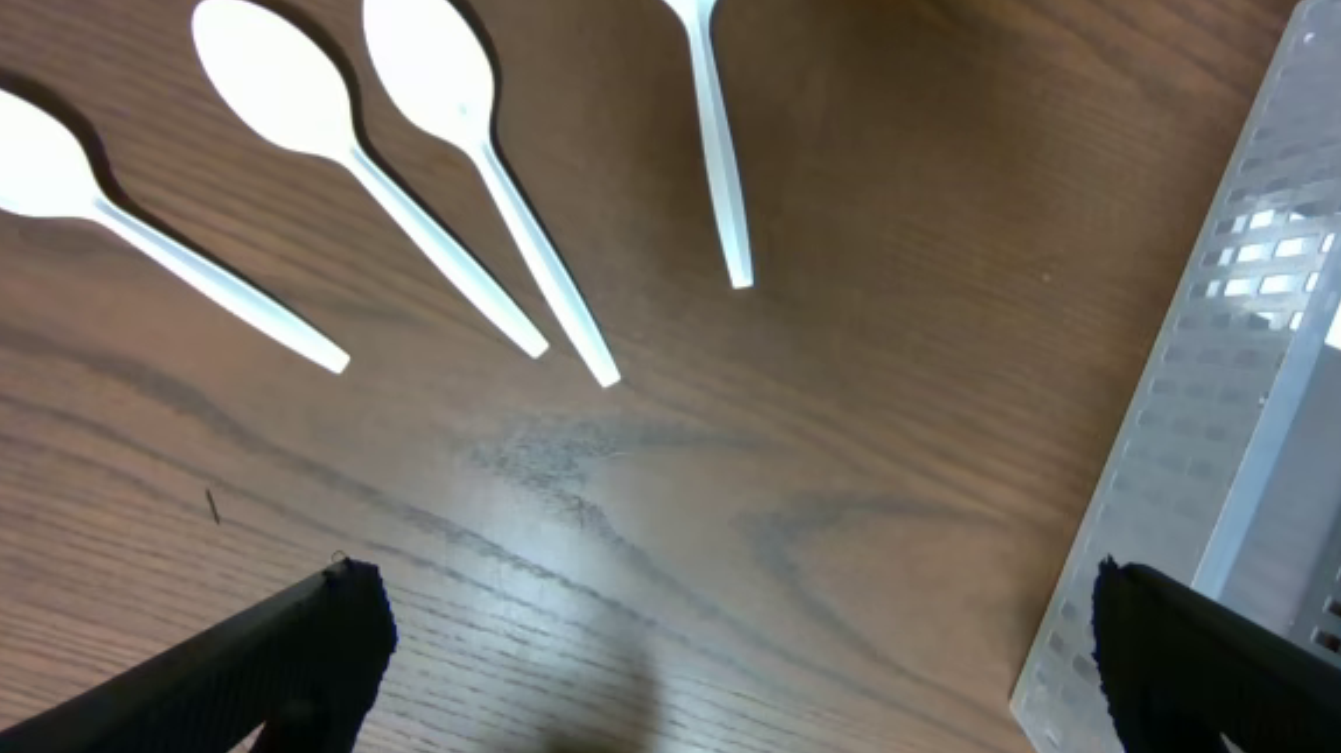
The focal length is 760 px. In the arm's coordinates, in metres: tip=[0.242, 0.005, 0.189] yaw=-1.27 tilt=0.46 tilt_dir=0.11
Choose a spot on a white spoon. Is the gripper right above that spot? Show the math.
White spoon: at (430, 57)
Going straight down, the gripper lands at: (681, 419)
Error right in the image ≈ -0.095 m
Error up in the image ≈ 0.133 m
Image right, in the arm's axes = (cos(yaw), sin(yaw)) = (cos(-1.27), sin(-1.27)) = (0.296, -0.955)
Image up, in the arm's axes = (-sin(yaw), cos(yaw)) = (0.955, 0.296)
Move = error right · image right + error up · image up = -0.095 · (0.296, -0.955) + 0.133 · (0.955, 0.296) = (0.099, 0.130) m
New position = tip + move = (0.242, 0.005) + (0.099, 0.130) = (0.341, 0.135) m
Distance to move = √(0.099² + 0.130²) = 0.163 m
Lined up (within 0.02 m)? 0.163 ≥ 0.02, so no
